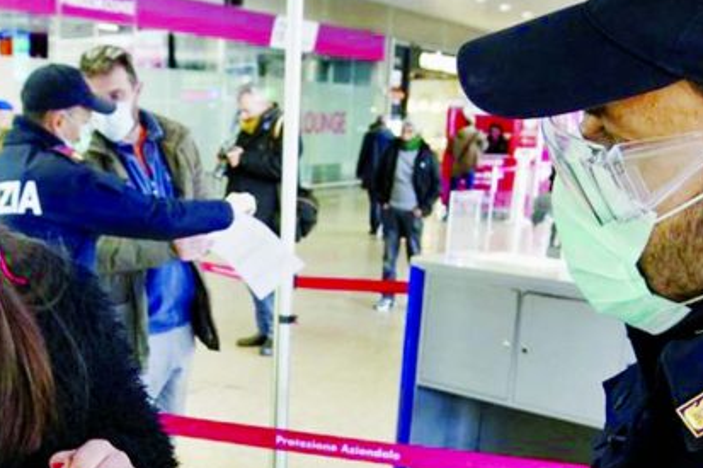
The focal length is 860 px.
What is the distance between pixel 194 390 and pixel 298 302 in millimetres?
2816

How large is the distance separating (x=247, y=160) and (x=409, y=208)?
2328 millimetres

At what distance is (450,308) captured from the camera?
3127 mm

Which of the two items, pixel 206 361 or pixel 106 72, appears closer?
pixel 106 72

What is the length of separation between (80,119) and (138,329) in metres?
0.73

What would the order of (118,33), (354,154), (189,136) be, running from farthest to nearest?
(354,154)
(118,33)
(189,136)

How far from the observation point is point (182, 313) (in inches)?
126

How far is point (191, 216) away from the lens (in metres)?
2.79

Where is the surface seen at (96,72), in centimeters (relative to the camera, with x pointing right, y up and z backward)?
(-90, 56, -312)

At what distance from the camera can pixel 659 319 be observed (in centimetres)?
94

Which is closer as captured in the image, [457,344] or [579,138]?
[579,138]

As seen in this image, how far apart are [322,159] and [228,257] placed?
14303 millimetres

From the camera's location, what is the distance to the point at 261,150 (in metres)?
5.98

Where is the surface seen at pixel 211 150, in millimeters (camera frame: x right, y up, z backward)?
(-2174, 1262, -13665)

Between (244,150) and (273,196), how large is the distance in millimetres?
368

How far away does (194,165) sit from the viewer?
3.48 metres

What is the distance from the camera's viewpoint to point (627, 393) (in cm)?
92

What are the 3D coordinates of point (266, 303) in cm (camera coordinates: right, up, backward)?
(-61, -51, -617)

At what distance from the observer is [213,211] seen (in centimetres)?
284

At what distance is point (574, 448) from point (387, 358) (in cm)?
256

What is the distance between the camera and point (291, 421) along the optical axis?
174 inches

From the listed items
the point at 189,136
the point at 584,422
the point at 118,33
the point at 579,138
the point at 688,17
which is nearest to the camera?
the point at 688,17

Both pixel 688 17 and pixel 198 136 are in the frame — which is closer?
pixel 688 17
